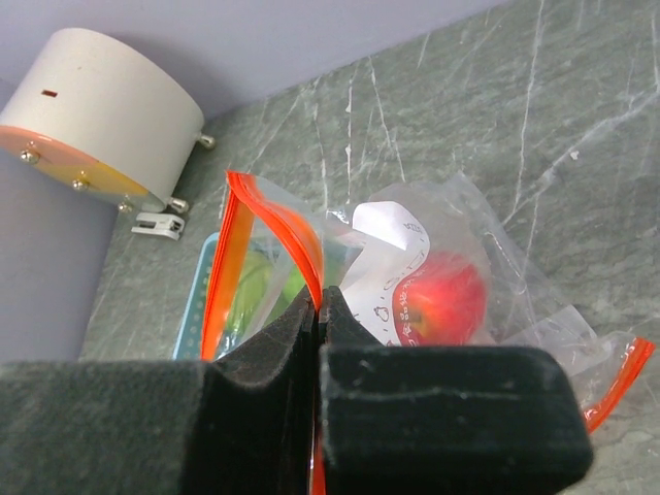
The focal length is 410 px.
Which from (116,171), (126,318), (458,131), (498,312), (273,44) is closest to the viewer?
(498,312)

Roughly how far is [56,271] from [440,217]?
66.0 cm

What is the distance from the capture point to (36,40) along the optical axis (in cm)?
59.8

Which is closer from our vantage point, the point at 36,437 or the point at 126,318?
the point at 36,437

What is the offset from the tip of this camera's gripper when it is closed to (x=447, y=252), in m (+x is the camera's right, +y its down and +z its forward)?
(0.108, -0.010, 0.239)

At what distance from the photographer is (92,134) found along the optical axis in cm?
51.3

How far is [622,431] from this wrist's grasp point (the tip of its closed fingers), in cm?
30.7

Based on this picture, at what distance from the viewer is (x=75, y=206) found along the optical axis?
2.441 ft

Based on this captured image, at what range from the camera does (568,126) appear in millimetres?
424

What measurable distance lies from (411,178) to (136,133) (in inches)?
14.91

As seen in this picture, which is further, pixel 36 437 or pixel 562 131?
pixel 562 131

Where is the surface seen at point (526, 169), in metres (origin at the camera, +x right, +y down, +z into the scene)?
(0.200, -0.080, 0.428)

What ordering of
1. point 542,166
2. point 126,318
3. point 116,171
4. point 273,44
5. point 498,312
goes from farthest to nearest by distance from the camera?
point 126,318 > point 273,44 > point 116,171 > point 542,166 > point 498,312

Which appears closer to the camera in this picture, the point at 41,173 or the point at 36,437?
the point at 36,437

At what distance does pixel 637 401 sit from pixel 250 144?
59.1 cm

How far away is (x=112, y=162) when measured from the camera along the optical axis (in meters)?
0.531

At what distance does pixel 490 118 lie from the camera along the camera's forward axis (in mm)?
472

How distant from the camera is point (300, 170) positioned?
0.587 meters

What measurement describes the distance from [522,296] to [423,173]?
18.6 centimetres

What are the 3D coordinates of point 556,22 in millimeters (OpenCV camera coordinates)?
(260, -265, 477)

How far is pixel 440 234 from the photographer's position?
0.407m

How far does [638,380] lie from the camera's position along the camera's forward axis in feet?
1.050

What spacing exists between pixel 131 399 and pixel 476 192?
45.0 centimetres

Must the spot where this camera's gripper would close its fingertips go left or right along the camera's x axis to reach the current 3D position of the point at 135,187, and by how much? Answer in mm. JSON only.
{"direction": "left", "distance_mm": 286}

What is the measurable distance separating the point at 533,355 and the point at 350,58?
654 mm

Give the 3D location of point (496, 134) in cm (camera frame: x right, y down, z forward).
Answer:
(18.1, -12.6, 46.0)

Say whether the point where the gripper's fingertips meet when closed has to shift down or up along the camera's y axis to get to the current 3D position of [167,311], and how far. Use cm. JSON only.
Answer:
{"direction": "down", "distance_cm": 8.5}
